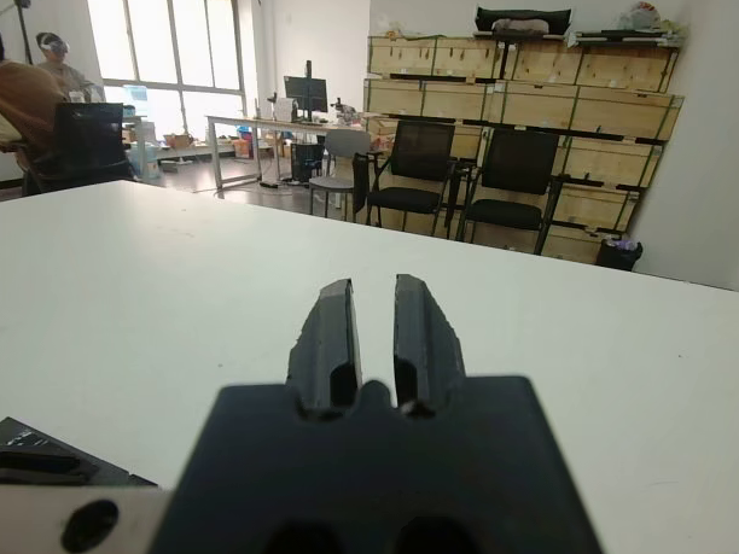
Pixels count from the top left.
How far do you reckon the seated person seen at column 18, row 101 is from point column 443, row 221?
Around 2.46 m, point to point.
Point column 350, row 176 and the seated person seen at column 18, row 101: which of them is farther from the lens?
Point column 350, row 176, I'd say.
Distance of point column 111, row 205 relative to point column 387, row 19?
About 2.95 m, straight-line.
Need depth of point column 387, row 19 from the camera.
Somewhere near 2.90 m.
How far into the scene is point column 634, row 29, counting from the camera?
Close to 2.16 m.
Let me know the depth of point column 111, row 205.
I'd say 0.69 m.
Could you estimate how far point column 443, row 221 is from the camera?
Roughly 2.57 m.
In this image, which is closer: point column 710, row 437 or point column 203, row 24?
Point column 710, row 437 sits closer.
